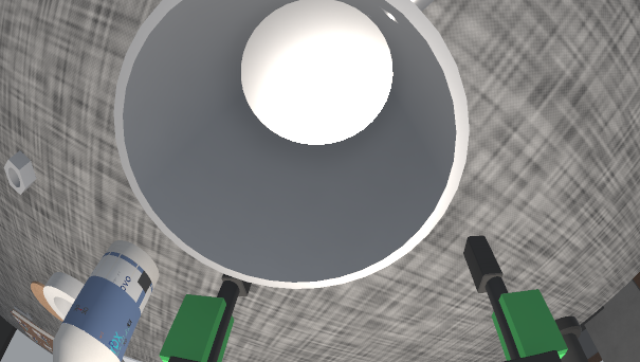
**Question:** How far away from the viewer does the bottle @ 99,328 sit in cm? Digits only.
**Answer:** 16.0

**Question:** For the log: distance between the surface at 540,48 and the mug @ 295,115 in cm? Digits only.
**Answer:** 14.5

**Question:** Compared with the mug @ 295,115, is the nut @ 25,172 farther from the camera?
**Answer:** yep

